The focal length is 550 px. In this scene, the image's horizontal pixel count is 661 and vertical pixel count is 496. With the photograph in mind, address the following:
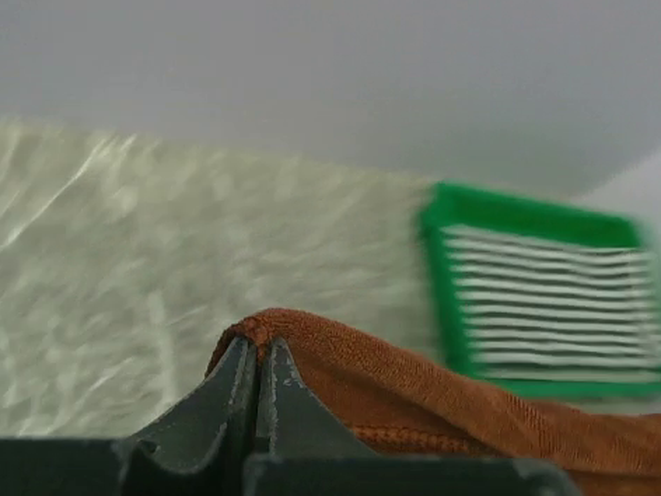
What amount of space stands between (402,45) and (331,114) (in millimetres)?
104

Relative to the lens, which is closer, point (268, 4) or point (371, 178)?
point (268, 4)

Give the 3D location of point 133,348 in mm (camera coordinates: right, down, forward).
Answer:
(-170, 86, 456)

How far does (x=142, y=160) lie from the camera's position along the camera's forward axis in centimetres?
54.1

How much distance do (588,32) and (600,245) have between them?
34.1 cm

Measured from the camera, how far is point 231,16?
1.467ft

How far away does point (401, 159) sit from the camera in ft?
2.262

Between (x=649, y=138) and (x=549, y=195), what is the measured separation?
0.490ft

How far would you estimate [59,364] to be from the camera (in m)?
0.422

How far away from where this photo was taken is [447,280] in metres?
0.596

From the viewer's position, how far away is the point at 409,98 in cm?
58.6

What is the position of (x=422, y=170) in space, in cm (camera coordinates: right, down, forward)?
(11.6, -9.8, 72.0)

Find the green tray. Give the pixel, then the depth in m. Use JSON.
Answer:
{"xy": [541, 293], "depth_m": 0.701}

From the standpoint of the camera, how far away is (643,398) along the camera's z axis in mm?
747

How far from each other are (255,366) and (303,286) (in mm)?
451

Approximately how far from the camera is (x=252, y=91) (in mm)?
530

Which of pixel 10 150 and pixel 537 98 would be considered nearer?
pixel 10 150

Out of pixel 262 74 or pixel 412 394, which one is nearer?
pixel 412 394
